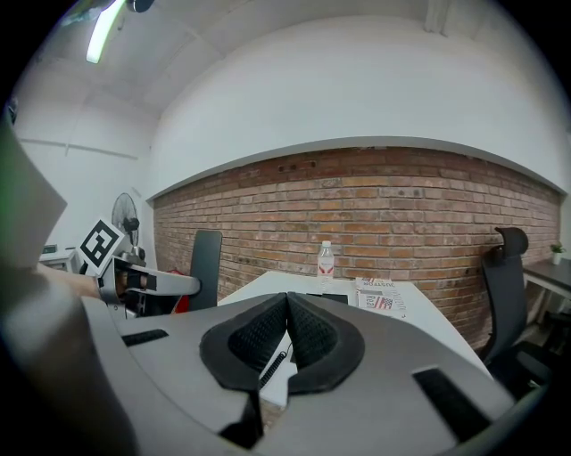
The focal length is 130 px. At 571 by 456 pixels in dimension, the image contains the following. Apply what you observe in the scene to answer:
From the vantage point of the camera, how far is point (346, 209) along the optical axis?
0.650 metres

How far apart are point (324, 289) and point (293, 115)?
2.782 ft

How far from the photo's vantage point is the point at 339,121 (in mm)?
511

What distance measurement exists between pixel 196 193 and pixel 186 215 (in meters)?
0.289

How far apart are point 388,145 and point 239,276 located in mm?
1220

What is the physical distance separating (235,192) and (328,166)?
65.1 centimetres

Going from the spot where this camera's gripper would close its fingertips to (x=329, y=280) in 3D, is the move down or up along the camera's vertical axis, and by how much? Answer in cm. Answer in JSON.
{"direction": "down", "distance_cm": 15.8}

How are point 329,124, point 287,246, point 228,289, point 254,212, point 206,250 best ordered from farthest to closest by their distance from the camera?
point 228,289 → point 254,212 → point 287,246 → point 329,124 → point 206,250

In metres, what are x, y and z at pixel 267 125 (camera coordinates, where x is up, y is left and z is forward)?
(0.576, 0.109, 0.652)

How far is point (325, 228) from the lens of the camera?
2.279 ft

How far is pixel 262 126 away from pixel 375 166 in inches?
25.75

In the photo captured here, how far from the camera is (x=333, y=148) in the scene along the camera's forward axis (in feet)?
2.015

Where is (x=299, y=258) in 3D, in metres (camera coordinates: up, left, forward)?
(-0.182, -0.073, 0.753)

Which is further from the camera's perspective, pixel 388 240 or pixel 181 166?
pixel 181 166

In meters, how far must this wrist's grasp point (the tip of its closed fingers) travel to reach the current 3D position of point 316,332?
0.049

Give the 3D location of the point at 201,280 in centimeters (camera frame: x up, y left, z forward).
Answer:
(-8.4, 13.2, 18.0)

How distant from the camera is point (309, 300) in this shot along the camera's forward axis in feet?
0.291

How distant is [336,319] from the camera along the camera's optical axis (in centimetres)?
6.1

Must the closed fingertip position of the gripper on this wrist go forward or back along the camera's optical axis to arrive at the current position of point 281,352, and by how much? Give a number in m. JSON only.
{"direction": "forward", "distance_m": 0.156}

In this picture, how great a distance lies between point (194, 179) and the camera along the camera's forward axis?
1.023m

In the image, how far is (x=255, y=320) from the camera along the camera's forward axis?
0.064 meters

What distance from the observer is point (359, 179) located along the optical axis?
2.030 ft

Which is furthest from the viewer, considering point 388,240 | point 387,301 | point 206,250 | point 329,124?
point 388,240

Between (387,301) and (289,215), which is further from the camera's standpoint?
(289,215)

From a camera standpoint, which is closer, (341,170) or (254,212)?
(341,170)

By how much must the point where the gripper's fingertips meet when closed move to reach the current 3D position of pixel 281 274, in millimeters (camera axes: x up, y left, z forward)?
(-228, 22, 657)

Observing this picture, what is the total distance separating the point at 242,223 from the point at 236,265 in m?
0.315
